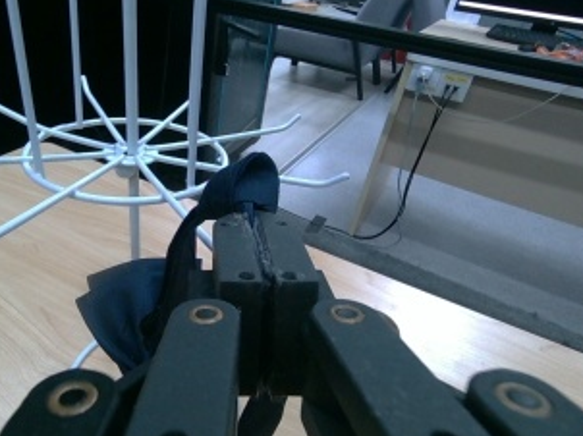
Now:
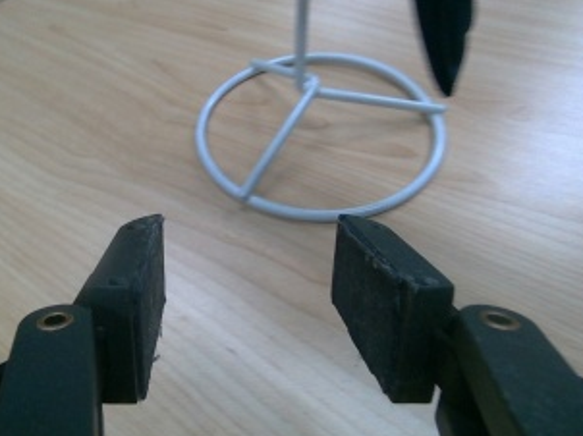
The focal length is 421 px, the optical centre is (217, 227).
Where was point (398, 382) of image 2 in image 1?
on the gripper
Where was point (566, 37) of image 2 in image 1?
hidden
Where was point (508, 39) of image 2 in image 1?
hidden
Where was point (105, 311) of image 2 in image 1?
on the gripper
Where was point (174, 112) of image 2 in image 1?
[49, 364]
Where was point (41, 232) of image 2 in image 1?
out of view
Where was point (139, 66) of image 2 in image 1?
[29, 313]
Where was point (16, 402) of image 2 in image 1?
on the gripper
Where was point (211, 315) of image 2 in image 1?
out of view
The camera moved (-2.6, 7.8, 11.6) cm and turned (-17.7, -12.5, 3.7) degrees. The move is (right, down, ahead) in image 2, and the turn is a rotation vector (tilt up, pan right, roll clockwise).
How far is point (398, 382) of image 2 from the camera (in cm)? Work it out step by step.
In image 1: it moves with the camera, so can't triangulate
Estimated depth ≈ 7.6 cm
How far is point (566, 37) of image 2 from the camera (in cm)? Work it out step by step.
In image 1: hidden, so can't triangulate
Estimated depth ≈ 26.6 cm
